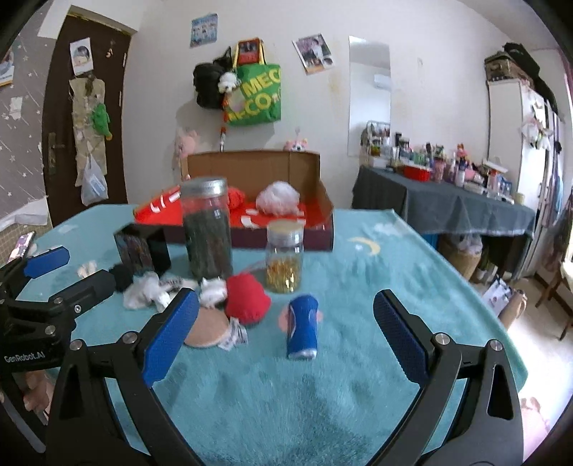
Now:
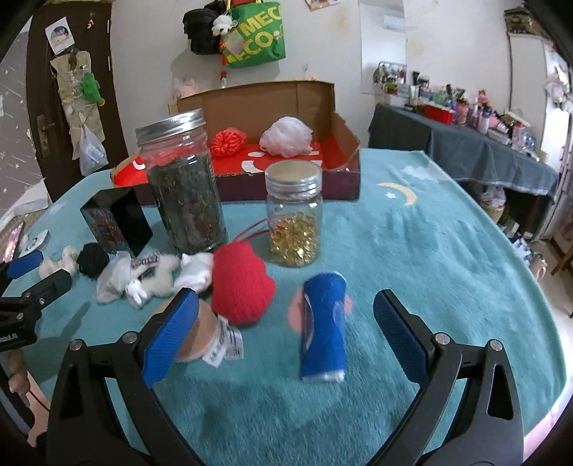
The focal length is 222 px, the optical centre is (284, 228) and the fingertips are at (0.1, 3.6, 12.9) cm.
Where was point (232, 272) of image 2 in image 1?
[242, 289]
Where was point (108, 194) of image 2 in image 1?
[142, 227]
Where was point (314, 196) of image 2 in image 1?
[298, 244]
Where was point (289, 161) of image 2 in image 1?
[282, 220]
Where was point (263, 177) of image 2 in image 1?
[261, 231]
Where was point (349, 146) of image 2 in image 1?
[326, 209]
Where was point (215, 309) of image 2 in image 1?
[229, 313]
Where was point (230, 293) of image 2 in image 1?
[240, 302]
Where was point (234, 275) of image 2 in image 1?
[243, 291]
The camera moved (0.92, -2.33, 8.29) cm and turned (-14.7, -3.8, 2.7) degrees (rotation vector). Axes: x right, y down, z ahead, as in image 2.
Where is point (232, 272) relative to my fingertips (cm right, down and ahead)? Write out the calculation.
Match in image 1: (242, 289)
Lens distortion: small
With the camera's turn undone = (242, 289) rotated by (14.7, 3.8, -2.7) degrees = (260, 232)
Shift in y = 232 − 272 = -40 px
Pixels from centre = 232 − 228 = 4 px
Depth = (focal length × move down − pixels from centre × move ahead) / shift = (222 × (-2.33) − 4 × 8.29) / (-40) = (-517.26 − 33.16) / (-40) = -550.42 / (-40) = 13.8 cm
Right of the camera = (x − centre x) × depth / focal length = (232 − 284) × 13.8 / 222 = -3.2 cm
Down from the camera = (y − centre y) × depth / focal length = (272 − 228) × 13.8 / 222 = 2.7 cm
Offset = (right, down, depth) − fingertips = (-3.2, 2.7, 13.8) − (0.1, 3.6, 12.9) = (-3.3, -0.9, 0.9) cm
Between the fingers? maybe
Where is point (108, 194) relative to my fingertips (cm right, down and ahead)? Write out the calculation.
Match in image 1: (142, 227)
Lens distortion: too large to triangulate
Depth by eye ≈ 18.3 cm
Right of the camera ≈ -19.2 cm
Down from the camera ≈ -3.8 cm
Offset = (right, down, depth) − fingertips = (-19.2, -3.8, 18.3) − (0.1, 3.6, 12.9) = (-19.3, -7.4, 5.4) cm
Between the fingers? no
